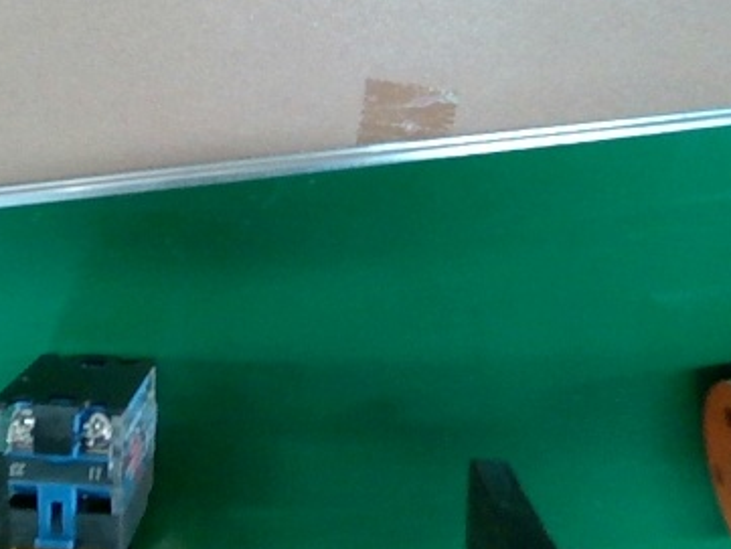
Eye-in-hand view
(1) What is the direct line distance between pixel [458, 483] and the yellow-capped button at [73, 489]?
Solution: Around 0.094 m.
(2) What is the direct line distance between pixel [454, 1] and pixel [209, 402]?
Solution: Around 0.140 m.
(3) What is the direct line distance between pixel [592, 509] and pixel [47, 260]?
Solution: Around 0.149 m.
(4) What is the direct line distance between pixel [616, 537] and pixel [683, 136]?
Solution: Around 0.101 m.
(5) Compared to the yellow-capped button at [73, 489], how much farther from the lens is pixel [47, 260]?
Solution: Around 0.026 m.
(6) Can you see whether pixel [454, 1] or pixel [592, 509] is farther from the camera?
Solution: Pixel [454, 1].
